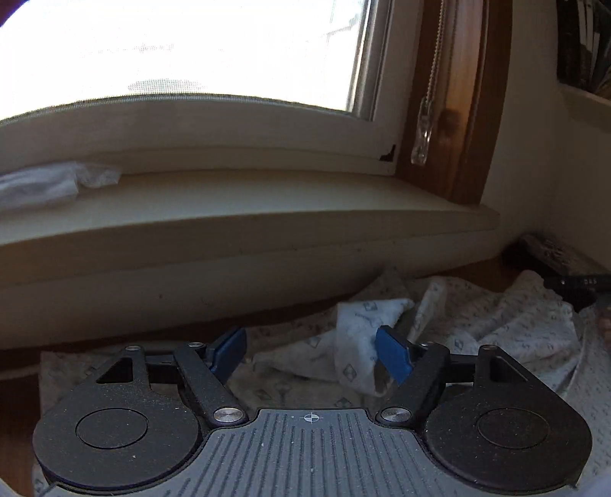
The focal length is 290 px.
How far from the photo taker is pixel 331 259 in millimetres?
285

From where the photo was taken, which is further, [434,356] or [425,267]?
[425,267]

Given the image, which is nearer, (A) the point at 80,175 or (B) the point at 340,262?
(A) the point at 80,175

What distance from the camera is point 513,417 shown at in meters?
0.049

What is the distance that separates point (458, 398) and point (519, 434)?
2.1 centimetres

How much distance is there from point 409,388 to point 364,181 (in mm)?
296

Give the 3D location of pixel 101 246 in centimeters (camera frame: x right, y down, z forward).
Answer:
(-12.1, -0.9, 13.3)

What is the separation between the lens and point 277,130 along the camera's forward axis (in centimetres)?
28.9

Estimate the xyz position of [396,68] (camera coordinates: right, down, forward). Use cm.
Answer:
(11.4, -26.0, 31.1)

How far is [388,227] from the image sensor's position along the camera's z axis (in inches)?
9.74

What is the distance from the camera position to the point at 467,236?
0.414m

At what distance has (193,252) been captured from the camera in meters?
0.166

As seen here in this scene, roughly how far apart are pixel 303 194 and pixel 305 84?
175 mm

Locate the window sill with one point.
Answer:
(229, 214)

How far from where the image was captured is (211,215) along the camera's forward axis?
0.166 meters

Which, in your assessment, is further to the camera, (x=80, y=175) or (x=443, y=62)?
(x=443, y=62)

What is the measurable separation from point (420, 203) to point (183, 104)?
26.4 cm

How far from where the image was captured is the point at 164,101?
214 mm

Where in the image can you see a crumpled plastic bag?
(42, 188)
